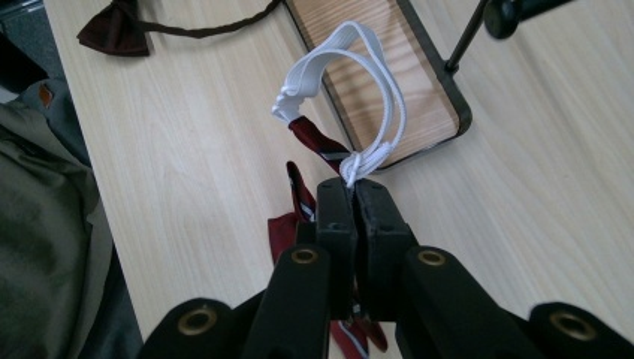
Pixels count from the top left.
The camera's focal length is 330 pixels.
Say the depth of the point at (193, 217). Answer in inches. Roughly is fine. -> about 12 in
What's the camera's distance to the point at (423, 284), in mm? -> about 61 mm
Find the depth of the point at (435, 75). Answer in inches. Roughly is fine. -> about 11 in
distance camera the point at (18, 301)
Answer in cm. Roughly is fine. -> about 32 cm
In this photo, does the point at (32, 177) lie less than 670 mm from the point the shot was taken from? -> yes
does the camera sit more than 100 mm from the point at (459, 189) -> yes
